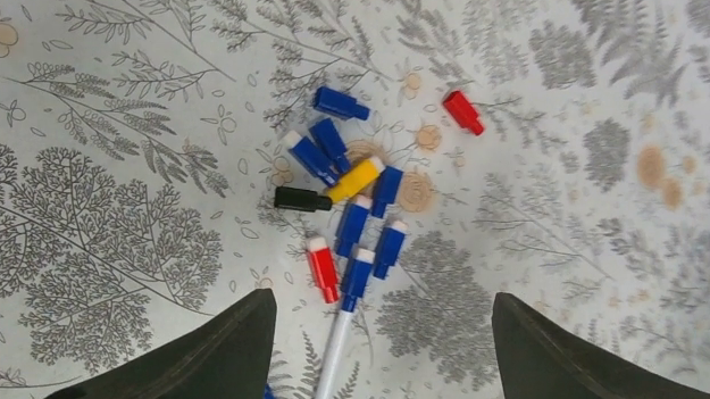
Query: How far do I shift left or right to line up with the white pen at x=362, y=257? In mm, please. Roughly is fine.
Result: Close to 18 mm left.
Query: pointing line of jaws within 40 mm of the blue cap at x=390, y=180
Yes or no?
Result: no
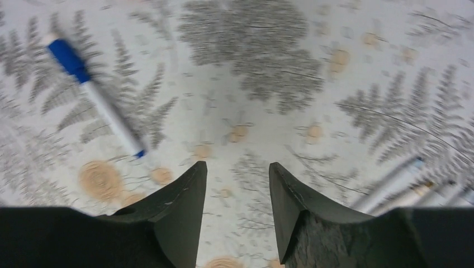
Query: How far do I shift left or right to line up with the white pen at x=63, y=52? In mm, please. Roughly is fine.
Result: Close to 131 mm left.
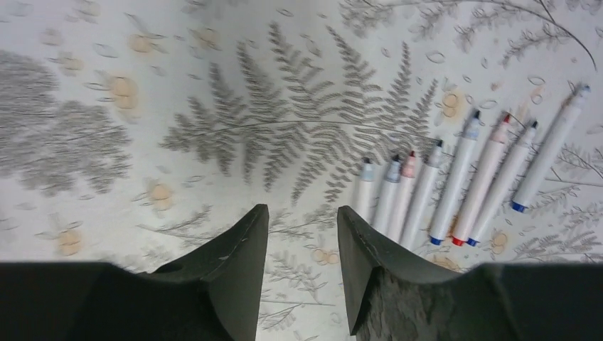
Query: How far do I shift left or right to line up with the white pen at x=566, y=120? In mm, please. Roughly is fine.
Result: Close to 161 mm right.
